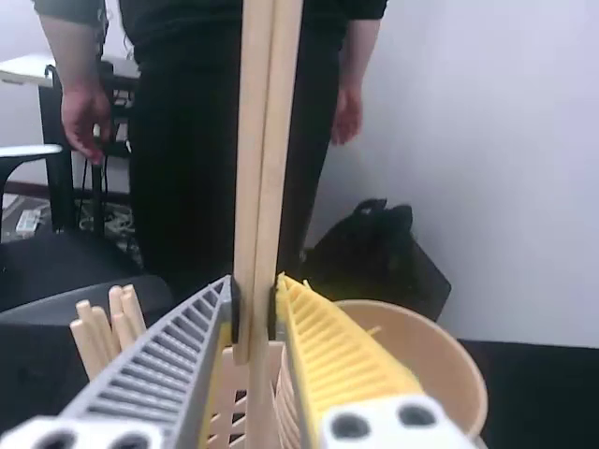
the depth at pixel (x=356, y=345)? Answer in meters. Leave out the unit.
0.098
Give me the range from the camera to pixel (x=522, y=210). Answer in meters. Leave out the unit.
0.906
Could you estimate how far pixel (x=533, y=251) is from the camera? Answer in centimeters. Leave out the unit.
90.2
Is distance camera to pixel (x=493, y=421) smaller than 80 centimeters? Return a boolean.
True
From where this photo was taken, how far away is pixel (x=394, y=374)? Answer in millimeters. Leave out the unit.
90
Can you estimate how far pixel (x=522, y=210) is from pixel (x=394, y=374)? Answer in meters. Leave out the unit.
0.945
